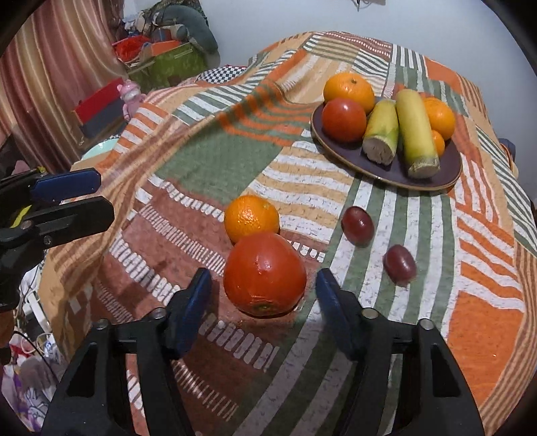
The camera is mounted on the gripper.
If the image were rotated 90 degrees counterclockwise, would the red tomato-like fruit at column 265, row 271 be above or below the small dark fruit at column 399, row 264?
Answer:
below
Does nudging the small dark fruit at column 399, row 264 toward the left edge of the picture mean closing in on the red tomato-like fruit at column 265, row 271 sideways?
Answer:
yes
